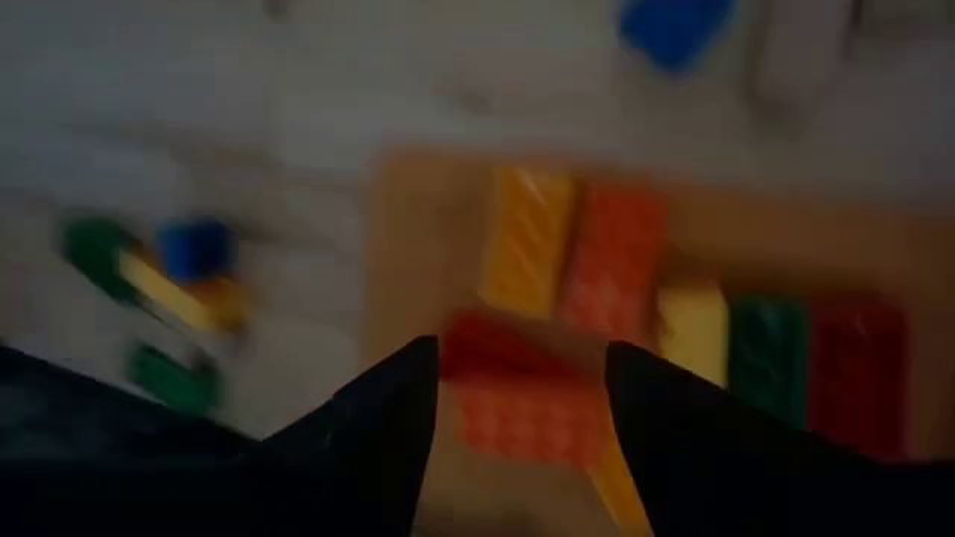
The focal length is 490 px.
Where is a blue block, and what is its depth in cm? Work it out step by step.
Pixel: (197, 240)
Opposite edges: (189, 220), (204, 278)
Apparent span = √((204 − 189)² + (278 − 220)²) = 60 px
True span ≈ 3.6 cm
Distance = focal length × true span ÷ apparent span = 490 × 3.6 ÷ 60 = 29.4 cm
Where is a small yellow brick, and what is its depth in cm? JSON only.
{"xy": [694, 315], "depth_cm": 19.3}
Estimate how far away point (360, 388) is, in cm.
7.8
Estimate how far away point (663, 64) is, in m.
0.189
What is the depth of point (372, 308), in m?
0.285
